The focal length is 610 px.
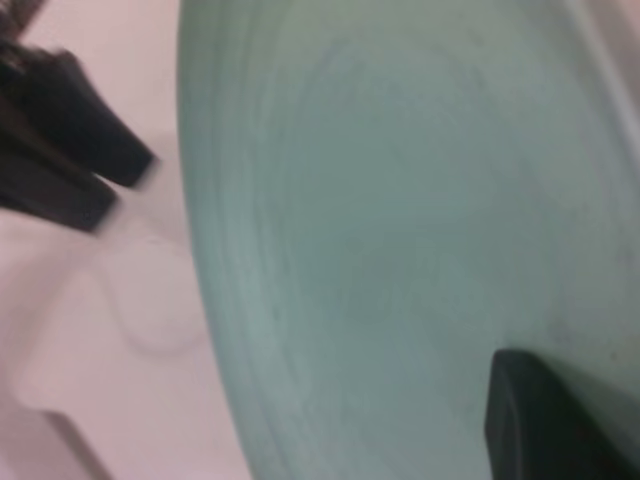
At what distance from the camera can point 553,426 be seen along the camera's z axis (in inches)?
3.75

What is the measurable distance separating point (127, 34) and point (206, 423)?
16.56 inches

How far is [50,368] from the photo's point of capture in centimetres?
48.5

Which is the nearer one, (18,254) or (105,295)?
(105,295)

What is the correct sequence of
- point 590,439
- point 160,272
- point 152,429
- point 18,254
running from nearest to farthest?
point 590,439
point 152,429
point 160,272
point 18,254

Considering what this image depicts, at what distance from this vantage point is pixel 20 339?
52.0 centimetres

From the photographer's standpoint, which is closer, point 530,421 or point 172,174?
point 530,421

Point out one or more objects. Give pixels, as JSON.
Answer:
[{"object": "plate", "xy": [420, 219]}]

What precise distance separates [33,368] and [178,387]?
16.2 centimetres

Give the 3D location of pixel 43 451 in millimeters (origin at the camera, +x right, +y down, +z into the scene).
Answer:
(-199, 152, 452)

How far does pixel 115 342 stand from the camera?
1.506 feet

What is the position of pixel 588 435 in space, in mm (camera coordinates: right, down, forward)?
(42, 29, 94)

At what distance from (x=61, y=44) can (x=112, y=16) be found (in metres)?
0.082

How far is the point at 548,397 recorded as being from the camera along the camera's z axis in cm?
10.4

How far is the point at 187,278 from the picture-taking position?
446 mm

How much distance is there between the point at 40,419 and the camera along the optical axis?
0.468 meters

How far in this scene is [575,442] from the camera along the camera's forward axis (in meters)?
0.091

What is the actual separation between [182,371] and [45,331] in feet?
0.539
